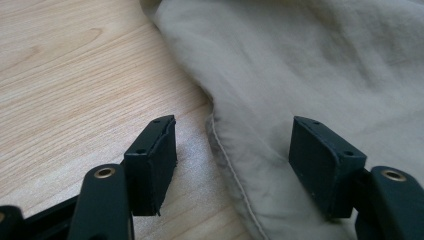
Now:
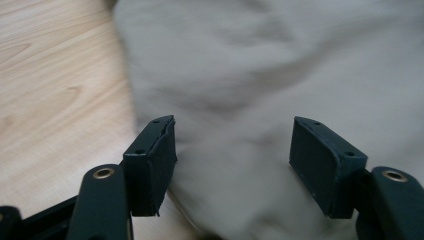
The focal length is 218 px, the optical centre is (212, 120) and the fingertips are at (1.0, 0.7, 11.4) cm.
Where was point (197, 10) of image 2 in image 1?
out of view
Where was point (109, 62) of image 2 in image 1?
[130, 11]
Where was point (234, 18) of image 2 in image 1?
out of view
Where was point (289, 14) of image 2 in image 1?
out of view
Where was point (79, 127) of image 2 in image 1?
[100, 58]
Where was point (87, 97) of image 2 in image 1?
[108, 36]
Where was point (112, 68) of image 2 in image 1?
[133, 16]
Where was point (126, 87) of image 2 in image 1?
[144, 31]
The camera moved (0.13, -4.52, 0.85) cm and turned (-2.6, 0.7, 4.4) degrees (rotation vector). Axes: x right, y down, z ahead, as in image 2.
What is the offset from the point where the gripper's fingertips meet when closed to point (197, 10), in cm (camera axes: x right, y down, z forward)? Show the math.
In image 1: out of view, so can't triangulate
Depth ≈ 16.5 cm
Right of the camera = (x − centre x) × depth ÷ focal length = (197 − 212) × 16.5 ÷ 218 = -1.1 cm
Down from the camera = (y − centre y) × depth ÷ focal length = (10 − 120) × 16.5 ÷ 218 = -8.3 cm
From the fingertips = (right, down, depth) − fingertips = (-1.1, -8.3, 16.5) − (1.0, 0.7, 11.4) = (-2.1, -9.0, 5.1) cm
Would closing now pinch that exact spot? no
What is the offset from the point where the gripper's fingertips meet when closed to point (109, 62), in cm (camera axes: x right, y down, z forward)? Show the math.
In image 1: (130, 11)
Lens distortion: small
With the camera's turn undone = (130, 11) rotated by (2.6, -0.7, -4.4) degrees = (116, 5)
Parallax in y = 5 − 62 = -57 px
Pixels from centre = 5 − 120 = -115 px
Depth = (focal length × move down − pixels from centre × move ahead) ÷ parallax = (218 × (-4.52) − (-115) × 0.85) ÷ (-57) = (-985.36 − (-97.75)) ÷ (-57) = -887.61 ÷ (-57) = 15.6 cm
Right of the camera = (x − centre x) × depth ÷ focal length = (109 − 212) × 15.6 ÷ 218 = -7.4 cm
Down from the camera = (y − centre y) × depth ÷ focal length = (62 − 120) × 15.6 ÷ 218 = -4.2 cm
From the fingertips = (right, down, depth) − fingertips = (-7.4, -4.2, 15.6) − (1.0, 0.7, 11.4) = (-8.4, -4.9, 4.2) cm
Would closing now pinch that exact spot? no
